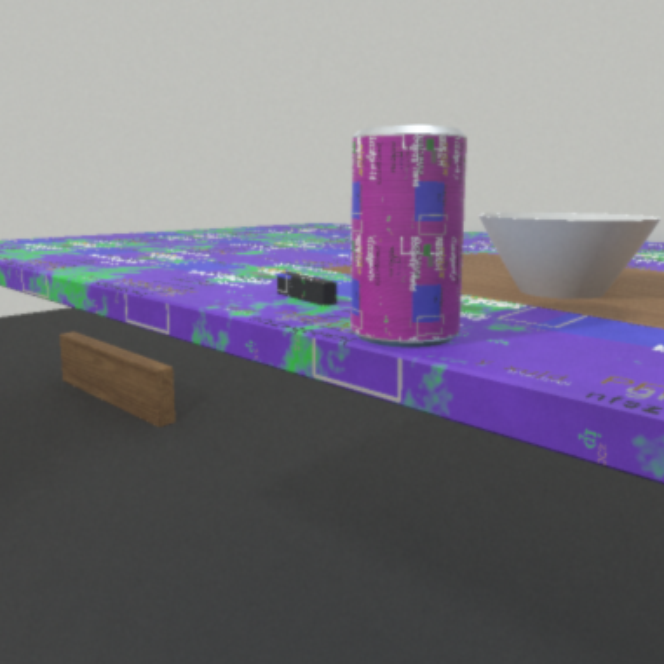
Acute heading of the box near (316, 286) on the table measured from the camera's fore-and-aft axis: 35°
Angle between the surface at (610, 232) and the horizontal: 62°
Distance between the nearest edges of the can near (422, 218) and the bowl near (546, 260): 4.6 inches
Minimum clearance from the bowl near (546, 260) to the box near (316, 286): 5.5 inches
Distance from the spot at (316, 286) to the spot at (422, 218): 6.2 inches
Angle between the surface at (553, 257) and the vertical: 31°
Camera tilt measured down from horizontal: 13°
